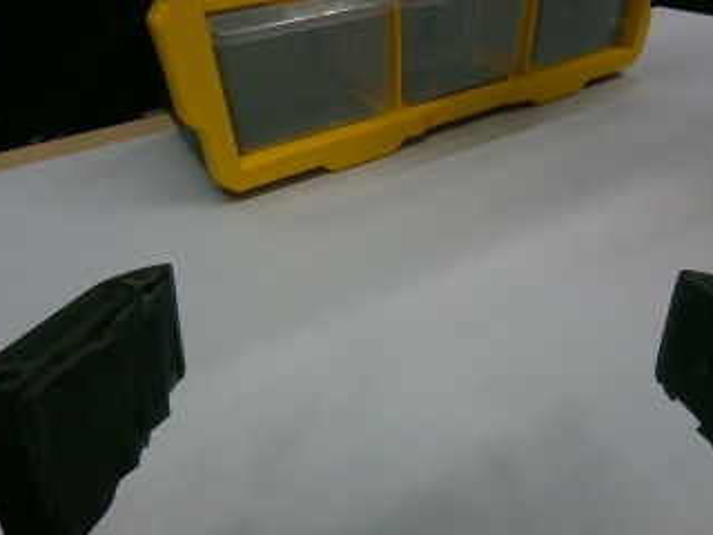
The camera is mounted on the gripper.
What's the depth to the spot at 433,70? Roughly 34.0 cm.
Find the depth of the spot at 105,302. Roughly 7.6 cm.
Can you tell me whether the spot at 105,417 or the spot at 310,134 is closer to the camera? The spot at 105,417.
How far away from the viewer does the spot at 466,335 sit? Roughly 21.5 cm.
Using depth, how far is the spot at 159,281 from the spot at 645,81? Roughly 47.1 cm.
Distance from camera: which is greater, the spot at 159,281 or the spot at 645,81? The spot at 645,81.
